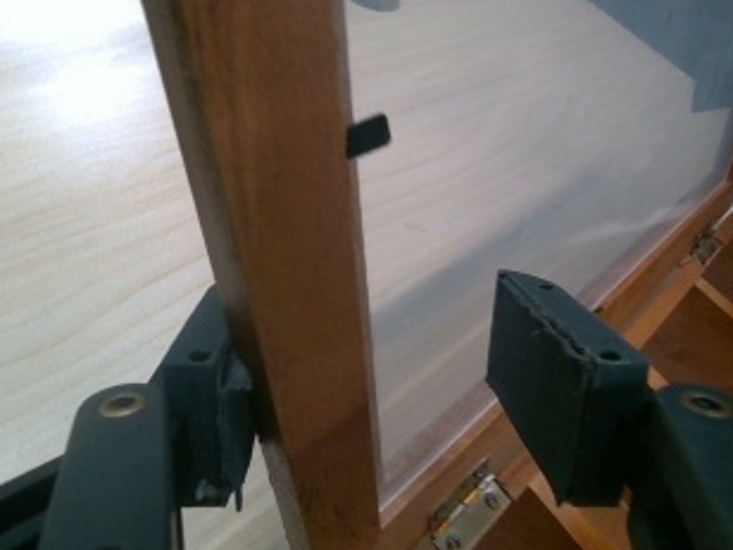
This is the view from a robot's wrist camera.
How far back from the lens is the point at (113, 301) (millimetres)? That's 181 mm.
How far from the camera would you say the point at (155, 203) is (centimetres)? I'd estimate 21.1 cm.
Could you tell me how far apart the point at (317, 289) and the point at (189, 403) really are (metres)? That's roughly 0.024 m.
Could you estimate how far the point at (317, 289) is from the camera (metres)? About 0.067 m from the camera.
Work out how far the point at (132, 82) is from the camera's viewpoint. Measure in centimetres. 24.6 cm.
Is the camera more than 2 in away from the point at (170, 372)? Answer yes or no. Yes.
